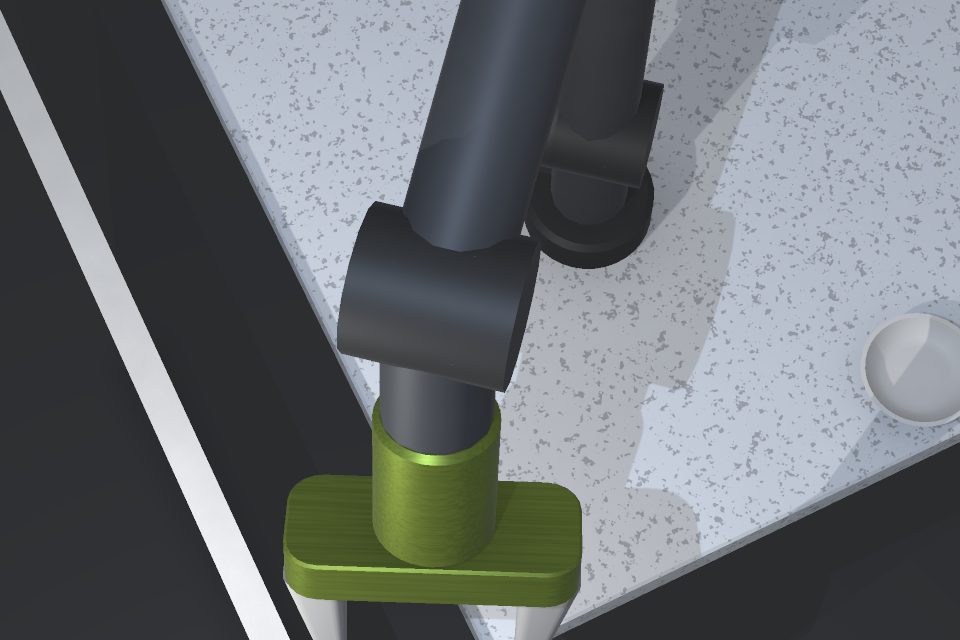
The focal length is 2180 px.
Tell me the distance between the camera and point 705,622.
[A] 2.18 meters
[B] 3.19 meters
-> A
Checking: how far is point 855,394 from my camera right now?
[A] 2.38 meters
[B] 1.39 meters
-> B
Need to know how much deeper point 124,396 is than the bowl at pixel 914,369.
[A] 0.88 meters
[B] 1.49 meters
[C] 0.52 meters
-> A
I need to know which is nearer the camera, point 560,143 or point 176,577.
[A] point 176,577
[B] point 560,143
-> B
